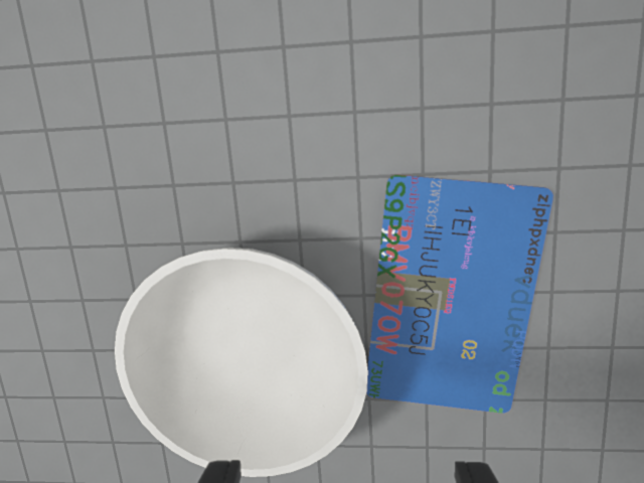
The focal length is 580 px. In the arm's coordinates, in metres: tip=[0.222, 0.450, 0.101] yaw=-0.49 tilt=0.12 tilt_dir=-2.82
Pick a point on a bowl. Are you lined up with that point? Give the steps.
Bowl: pixel (242, 361)
Going straight down, the gripper lands at: (358, 363)
Offset right in the image: about -0.045 m
Offset up in the image: about -0.016 m
Image right, in the arm's axes = (cos(yaw), sin(yaw)) = (cos(-0.49), sin(-0.49)) = (0.882, -0.471)
Image up, in the arm's axes = (-sin(yaw), cos(yaw)) = (0.471, 0.882)
Move = offset right * image right + offset up * image up = -0.045 * (0.882, -0.471) + (-0.016) * (0.471, 0.882) = (-0.047, 0.007) m
New position = tip + move = (0.222, 0.450) + (-0.047, 0.007) = (0.175, 0.457) m
Length of the move = sqrt((-0.047)^2 + 0.007^2) = 0.048 m
Lined up (within 0.02 m)? 0.048 >= 0.02, so no
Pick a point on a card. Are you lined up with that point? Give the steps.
Card: pixel (455, 290)
Going straight down, the gripper lands at: (358, 363)
Offset right in the image: about 0.033 m
Offset up in the image: about 0.014 m
Image right, in the arm's axes = (cos(yaw), sin(yaw)) = (cos(-0.49), sin(-0.49)) = (0.882, -0.471)
Image up, in the arm's axes = (-sin(yaw), cos(yaw)) = (0.471, 0.882)
Move = offset right * image right + offset up * image up = 0.033 * (0.882, -0.471) + 0.014 * (0.471, 0.882) = (0.036, -0.003) m
New position = tip + move = (0.222, 0.450) + (0.036, -0.003) = (0.258, 0.447) m
Length of the move = sqrt(0.036^2 + (-0.003)^2) = 0.036 m
Lined up (within 0.02 m)? 0.036 >= 0.02, so no
